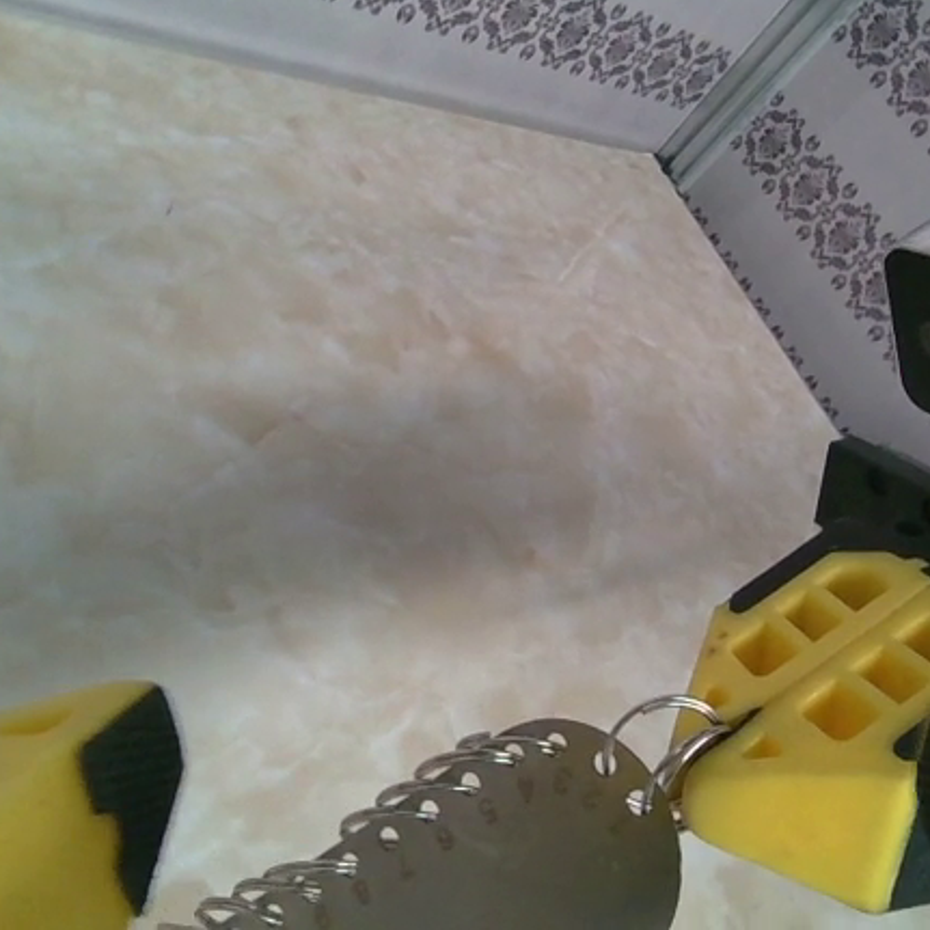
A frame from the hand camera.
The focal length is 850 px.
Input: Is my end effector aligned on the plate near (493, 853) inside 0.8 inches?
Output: No
